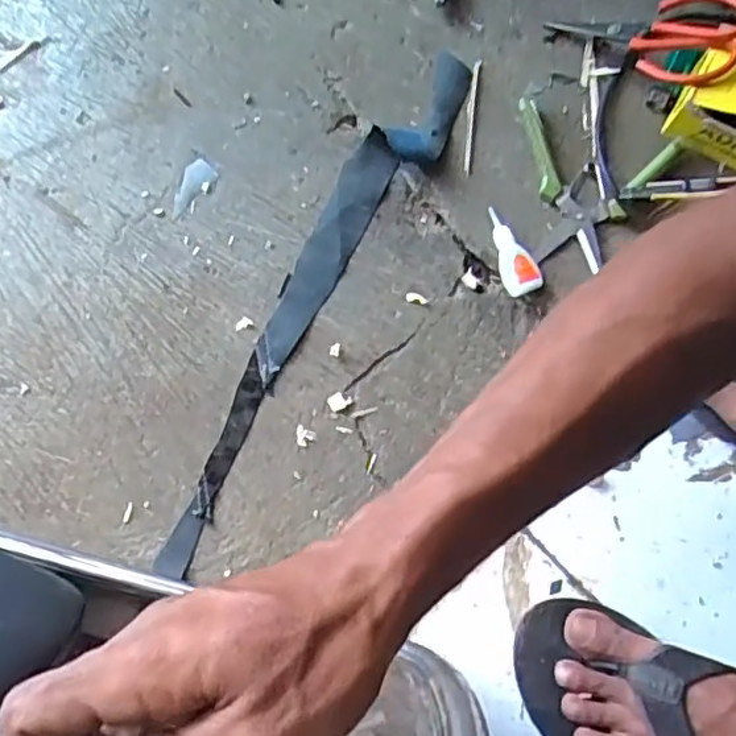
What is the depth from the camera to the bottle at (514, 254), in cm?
64.0
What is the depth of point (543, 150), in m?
0.654
